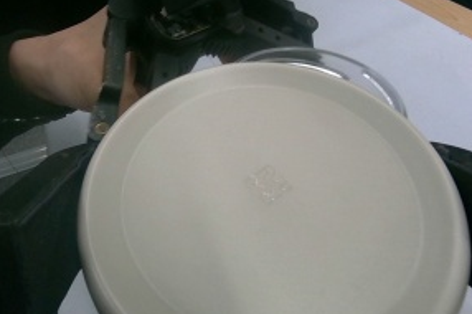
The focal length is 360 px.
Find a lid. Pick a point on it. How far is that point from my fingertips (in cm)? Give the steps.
Where the fingertips would meet: at (255, 159), depth ≈ 11.2 cm
Lid: at (274, 205), depth ≈ 7.3 cm
Ahead = object depth − fingertip depth = 7.3 − 11.2 = -3.9 cm
Right of the fingertips ≈ 0.1 cm
Down from the fingertips ≈ 0.7 cm
Total distance = √(ahead² + right² + down²) = √((-3.9)² + 0.1² + 0.7²) = 4.0 cm
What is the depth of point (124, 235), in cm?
6.9
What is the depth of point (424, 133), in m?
0.329
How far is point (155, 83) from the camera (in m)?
0.155
